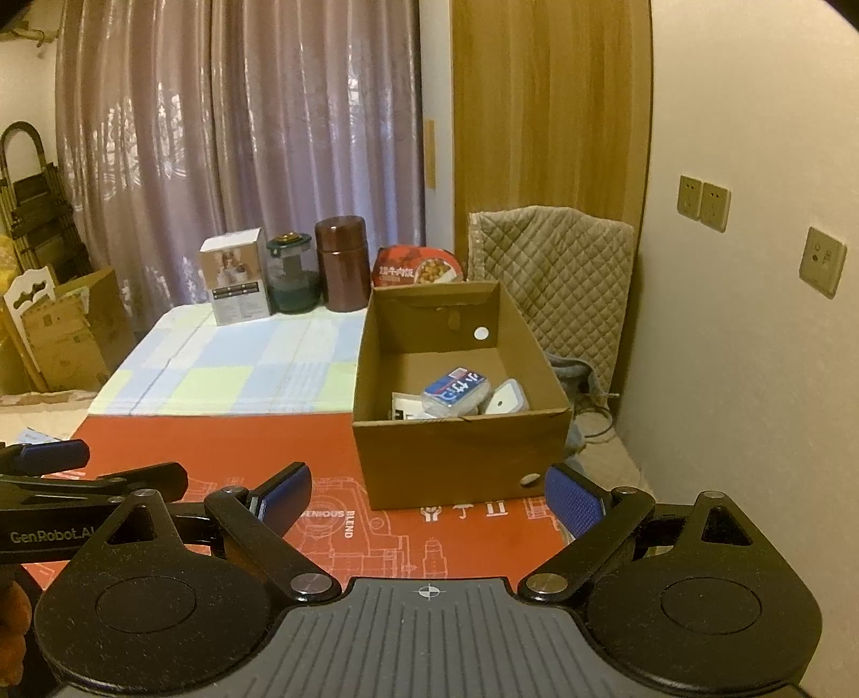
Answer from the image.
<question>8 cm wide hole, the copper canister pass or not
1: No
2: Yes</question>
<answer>1</answer>
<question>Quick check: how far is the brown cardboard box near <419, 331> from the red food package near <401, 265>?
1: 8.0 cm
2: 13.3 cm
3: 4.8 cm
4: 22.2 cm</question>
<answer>4</answer>
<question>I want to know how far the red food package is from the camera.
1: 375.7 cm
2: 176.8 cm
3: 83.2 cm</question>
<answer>3</answer>
